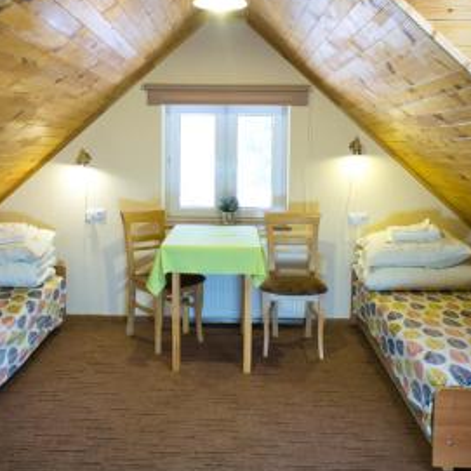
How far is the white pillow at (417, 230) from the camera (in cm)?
378.3
